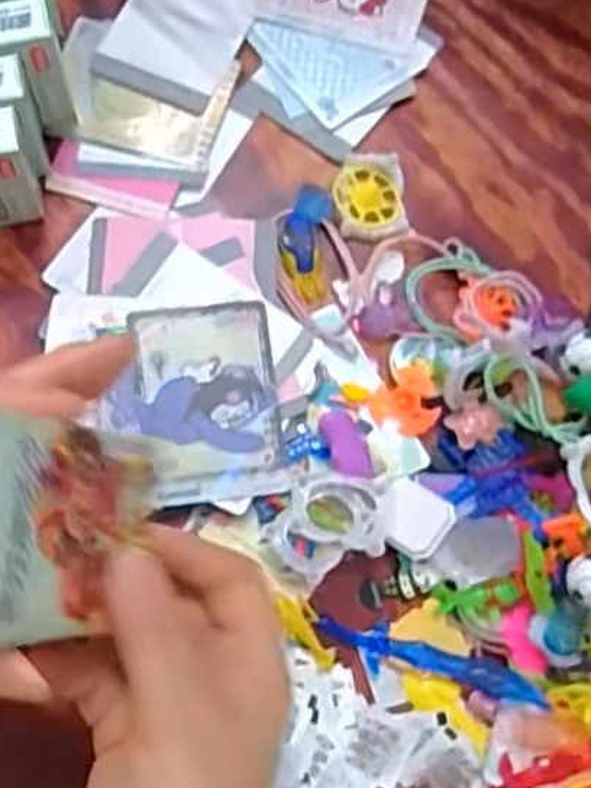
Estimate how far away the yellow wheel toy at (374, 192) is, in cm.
42.2
